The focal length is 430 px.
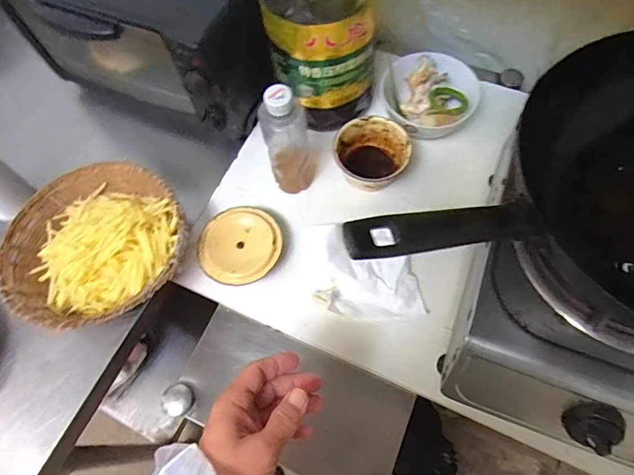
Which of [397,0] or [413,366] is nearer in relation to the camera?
[413,366]

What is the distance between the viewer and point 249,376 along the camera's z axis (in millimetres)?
370

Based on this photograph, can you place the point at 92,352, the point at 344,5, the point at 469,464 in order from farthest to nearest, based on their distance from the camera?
the point at 469,464 → the point at 92,352 → the point at 344,5

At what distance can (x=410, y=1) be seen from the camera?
27.76 inches

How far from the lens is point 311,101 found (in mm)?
620

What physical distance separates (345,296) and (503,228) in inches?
10.67

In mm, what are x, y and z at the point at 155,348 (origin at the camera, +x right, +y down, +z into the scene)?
(-456, 314, 1224)

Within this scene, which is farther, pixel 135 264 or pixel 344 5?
pixel 135 264

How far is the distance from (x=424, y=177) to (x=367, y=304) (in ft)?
0.760

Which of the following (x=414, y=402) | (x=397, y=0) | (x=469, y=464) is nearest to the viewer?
(x=414, y=402)

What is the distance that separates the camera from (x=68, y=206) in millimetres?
642

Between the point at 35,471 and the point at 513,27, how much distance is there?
0.913 m

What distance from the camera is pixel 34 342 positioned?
619 mm

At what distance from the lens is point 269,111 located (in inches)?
19.74

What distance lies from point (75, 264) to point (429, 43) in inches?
25.68

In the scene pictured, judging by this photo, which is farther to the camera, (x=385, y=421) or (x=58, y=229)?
(x=58, y=229)

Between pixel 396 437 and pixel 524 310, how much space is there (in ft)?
0.722

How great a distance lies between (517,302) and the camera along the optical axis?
456mm

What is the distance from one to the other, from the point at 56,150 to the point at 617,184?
0.888 meters

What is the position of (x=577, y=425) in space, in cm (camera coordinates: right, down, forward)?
(25.9, 18.6, 43.0)

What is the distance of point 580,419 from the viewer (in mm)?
431

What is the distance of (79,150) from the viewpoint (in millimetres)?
810

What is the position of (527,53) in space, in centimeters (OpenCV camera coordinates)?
(33.7, -29.5, 69.4)
